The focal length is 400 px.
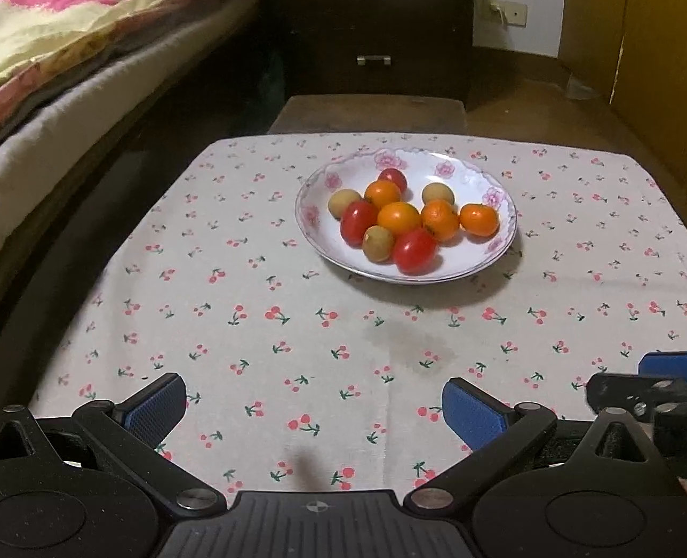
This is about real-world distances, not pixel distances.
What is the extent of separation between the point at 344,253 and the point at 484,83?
4.147 ft

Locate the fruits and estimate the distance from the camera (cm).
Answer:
(398, 220), 30.7 cm

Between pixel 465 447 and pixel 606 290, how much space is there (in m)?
0.189

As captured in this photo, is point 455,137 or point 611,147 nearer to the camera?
point 455,137

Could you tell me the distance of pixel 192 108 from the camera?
0.553 metres

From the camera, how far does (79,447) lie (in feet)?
0.248

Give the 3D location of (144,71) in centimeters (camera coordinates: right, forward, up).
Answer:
(-24.4, 40.6, 26.3)

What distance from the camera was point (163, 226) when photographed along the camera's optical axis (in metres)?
0.366

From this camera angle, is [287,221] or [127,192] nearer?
[287,221]

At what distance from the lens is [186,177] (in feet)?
1.415

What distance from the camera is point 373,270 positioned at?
0.305 meters

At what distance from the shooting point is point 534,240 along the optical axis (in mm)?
331

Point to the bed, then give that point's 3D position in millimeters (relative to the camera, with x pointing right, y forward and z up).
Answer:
(25, 63), at (-312, 258, 221)

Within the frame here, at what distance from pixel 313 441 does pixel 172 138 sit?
1.496 ft

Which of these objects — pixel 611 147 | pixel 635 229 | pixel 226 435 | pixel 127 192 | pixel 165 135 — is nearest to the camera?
pixel 226 435

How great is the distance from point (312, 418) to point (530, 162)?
1.210 ft

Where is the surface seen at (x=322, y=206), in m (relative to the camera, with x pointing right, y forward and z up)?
(-0.018, 0.349, 0.064)

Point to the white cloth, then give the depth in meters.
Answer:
(372,334), 0.274 meters

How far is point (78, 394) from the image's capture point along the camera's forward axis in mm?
236

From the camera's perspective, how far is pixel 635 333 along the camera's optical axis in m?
0.254
